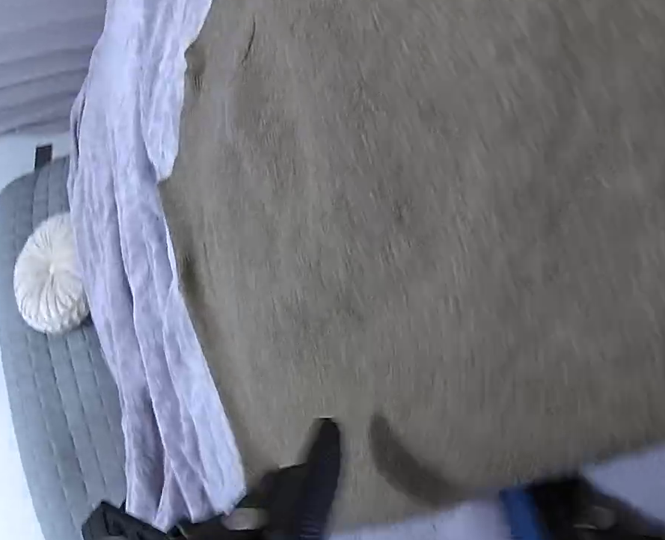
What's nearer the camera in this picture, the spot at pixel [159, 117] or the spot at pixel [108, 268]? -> the spot at pixel [159, 117]
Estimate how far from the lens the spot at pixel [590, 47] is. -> 6.4cm
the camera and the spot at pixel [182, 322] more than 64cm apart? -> nope
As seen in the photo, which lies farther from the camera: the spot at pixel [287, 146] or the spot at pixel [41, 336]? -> the spot at pixel [41, 336]
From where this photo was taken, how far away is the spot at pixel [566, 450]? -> 7.9cm
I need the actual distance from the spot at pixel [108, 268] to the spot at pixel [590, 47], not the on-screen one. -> 100.1cm
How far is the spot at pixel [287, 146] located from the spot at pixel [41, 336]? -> 139.4cm
